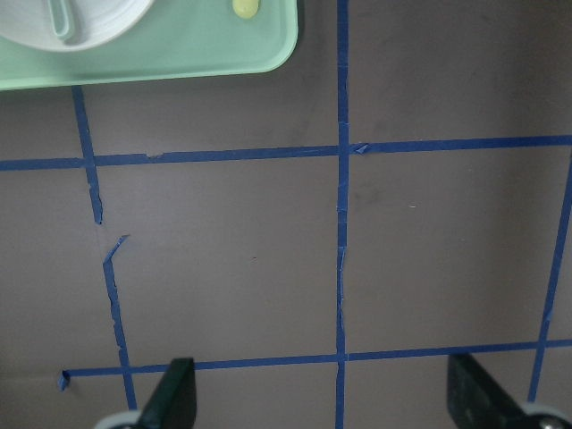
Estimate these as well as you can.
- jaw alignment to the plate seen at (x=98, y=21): Left: 18 centimeters, up: 20 centimeters
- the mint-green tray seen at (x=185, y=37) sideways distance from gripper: Left: 10 centimeters
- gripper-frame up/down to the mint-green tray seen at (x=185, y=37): Up: 19 centimeters
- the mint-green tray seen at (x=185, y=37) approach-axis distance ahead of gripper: 23 centimeters
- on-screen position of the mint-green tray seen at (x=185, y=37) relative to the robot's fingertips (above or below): Above
